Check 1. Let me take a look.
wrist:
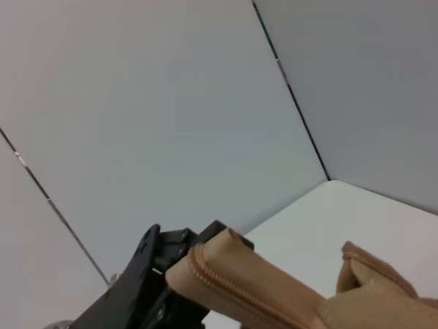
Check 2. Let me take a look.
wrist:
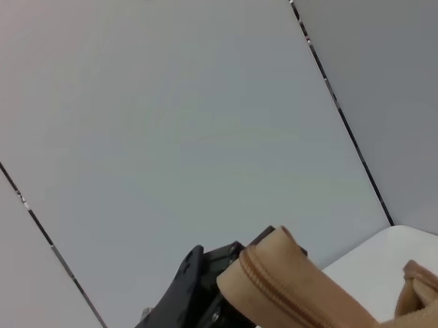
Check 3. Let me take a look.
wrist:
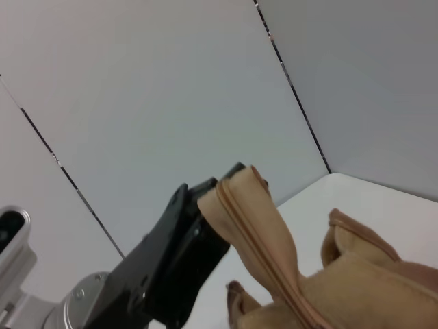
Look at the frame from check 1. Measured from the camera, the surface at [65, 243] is 65 cm away.
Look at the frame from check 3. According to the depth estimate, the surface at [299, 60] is 65 cm from the camera.
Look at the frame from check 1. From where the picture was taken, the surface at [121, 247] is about 68 cm away.
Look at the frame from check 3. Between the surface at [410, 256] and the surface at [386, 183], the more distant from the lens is the surface at [386, 183].
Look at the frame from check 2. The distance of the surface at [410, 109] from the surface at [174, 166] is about 28 cm.
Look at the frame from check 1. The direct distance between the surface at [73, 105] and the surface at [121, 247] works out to 22 cm.
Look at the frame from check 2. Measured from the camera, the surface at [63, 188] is 67 cm away.
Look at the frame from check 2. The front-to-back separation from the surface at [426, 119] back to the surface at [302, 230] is 18 cm.
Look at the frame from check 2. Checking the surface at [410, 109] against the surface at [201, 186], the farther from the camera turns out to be the surface at [201, 186].
